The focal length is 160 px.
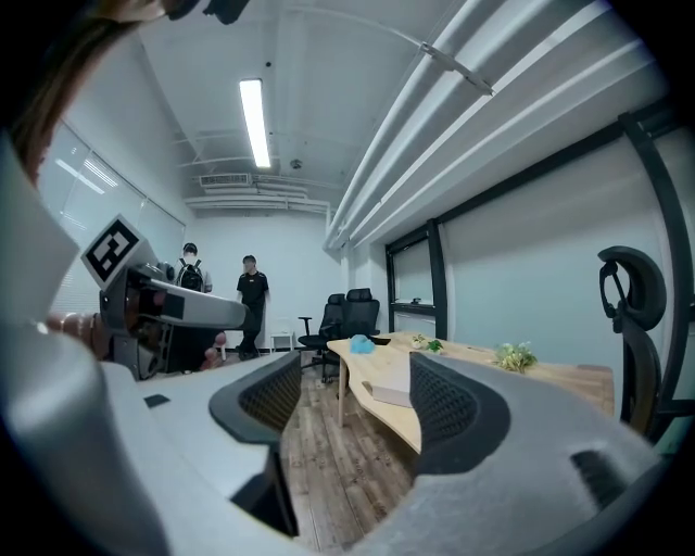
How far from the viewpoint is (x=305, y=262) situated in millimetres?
3086

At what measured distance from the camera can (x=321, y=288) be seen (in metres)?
3.086

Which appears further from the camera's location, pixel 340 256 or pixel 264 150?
pixel 340 256

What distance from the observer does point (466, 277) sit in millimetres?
1205

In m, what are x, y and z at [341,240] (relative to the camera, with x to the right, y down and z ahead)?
(-0.122, -0.547, 2.720)

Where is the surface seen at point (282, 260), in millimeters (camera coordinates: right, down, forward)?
(-1255, -244, 2981)

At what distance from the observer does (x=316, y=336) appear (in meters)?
2.264

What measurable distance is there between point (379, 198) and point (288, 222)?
2277 mm

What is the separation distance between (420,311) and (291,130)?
9.499 ft

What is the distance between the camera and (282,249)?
3.014 m

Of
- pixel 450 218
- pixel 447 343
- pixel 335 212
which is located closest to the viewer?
pixel 447 343

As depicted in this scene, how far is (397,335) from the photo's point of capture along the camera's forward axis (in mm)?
1271

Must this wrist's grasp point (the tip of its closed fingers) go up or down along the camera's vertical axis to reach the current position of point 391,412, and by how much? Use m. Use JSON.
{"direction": "down", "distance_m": 0.365}

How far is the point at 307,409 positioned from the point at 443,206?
2.205 meters

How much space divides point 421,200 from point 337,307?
1.956 m

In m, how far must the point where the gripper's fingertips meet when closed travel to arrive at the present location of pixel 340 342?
1.155

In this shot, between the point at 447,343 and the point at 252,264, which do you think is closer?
the point at 447,343

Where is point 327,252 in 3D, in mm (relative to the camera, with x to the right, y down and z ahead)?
(-427, -410, 3234)

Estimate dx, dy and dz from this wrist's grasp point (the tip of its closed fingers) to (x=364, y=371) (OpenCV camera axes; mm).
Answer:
(78, 401, 572)

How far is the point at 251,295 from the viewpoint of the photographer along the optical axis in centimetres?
246.7

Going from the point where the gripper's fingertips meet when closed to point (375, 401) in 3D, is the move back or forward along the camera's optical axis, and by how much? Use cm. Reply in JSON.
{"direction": "forward", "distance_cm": 35.2}

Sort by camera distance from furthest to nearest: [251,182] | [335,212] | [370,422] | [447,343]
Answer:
[335,212] > [251,182] > [370,422] > [447,343]

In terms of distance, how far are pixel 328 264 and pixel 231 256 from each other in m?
1.901

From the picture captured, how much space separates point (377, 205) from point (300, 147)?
1634 mm

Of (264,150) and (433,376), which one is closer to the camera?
(433,376)

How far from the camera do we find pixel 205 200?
2252 millimetres

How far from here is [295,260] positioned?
119.88 inches
